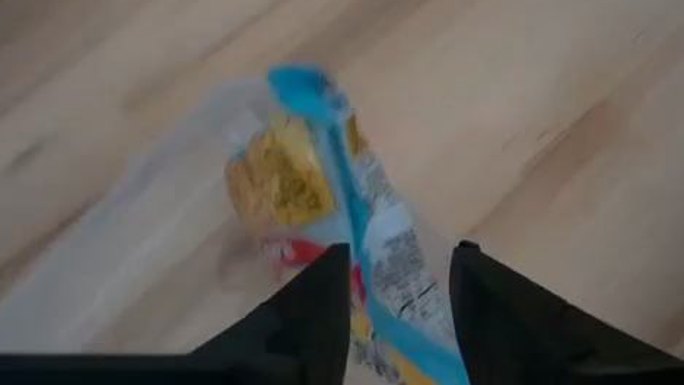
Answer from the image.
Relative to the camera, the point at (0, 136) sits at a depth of 0.237 meters.
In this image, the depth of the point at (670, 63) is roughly 0.284 meters.
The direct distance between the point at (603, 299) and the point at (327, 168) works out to 0.219 meters.
